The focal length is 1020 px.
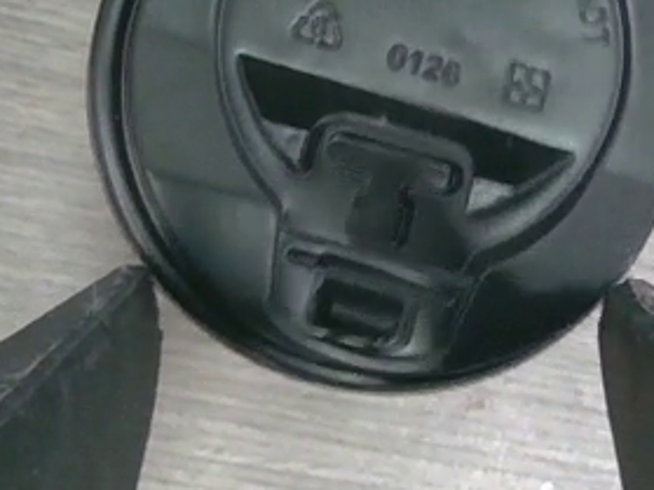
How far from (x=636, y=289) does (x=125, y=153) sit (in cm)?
7.1

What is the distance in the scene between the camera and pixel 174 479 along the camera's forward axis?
25.9cm

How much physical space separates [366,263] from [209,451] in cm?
13.9

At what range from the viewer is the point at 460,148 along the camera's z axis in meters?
0.14

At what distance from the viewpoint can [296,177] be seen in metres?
0.13

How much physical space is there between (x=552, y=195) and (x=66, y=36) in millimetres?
158

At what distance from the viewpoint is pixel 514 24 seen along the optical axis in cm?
13.4

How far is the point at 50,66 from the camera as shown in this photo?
0.25m

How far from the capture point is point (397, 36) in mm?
133

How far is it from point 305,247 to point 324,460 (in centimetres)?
13.9

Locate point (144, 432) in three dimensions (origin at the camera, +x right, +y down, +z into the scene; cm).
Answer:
(-2.5, 2.6, 14.7)

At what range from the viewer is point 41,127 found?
0.25 m

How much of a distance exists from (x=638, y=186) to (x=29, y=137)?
165mm

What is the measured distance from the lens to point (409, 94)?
133mm

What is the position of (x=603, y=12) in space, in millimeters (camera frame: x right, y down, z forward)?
(38, -32, 135)

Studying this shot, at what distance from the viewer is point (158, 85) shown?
0.437 feet

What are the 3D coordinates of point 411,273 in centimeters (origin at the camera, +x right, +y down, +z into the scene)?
(1.1, 0.4, 13.4)
